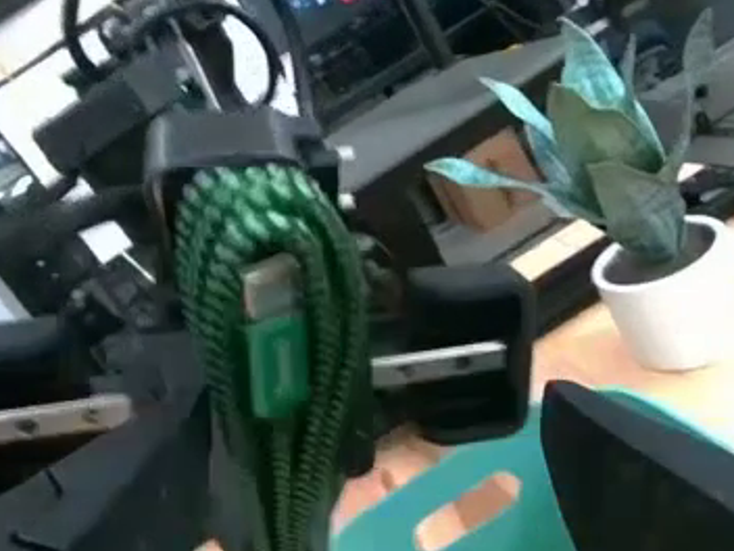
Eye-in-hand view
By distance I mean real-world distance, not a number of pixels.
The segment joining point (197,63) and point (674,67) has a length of 150.3 inches.
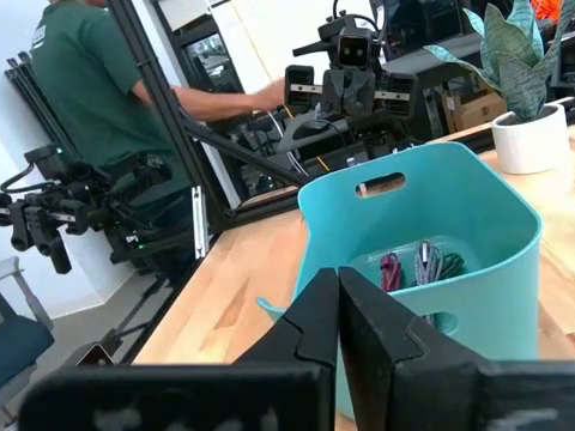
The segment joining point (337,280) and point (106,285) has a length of 134.4 inches.
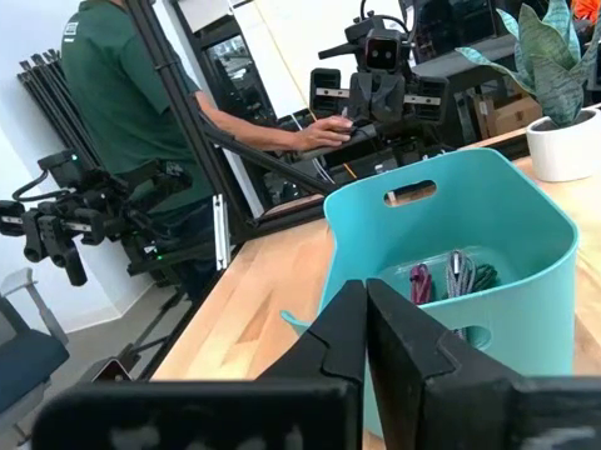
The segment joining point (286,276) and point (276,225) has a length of 8.8 inches.
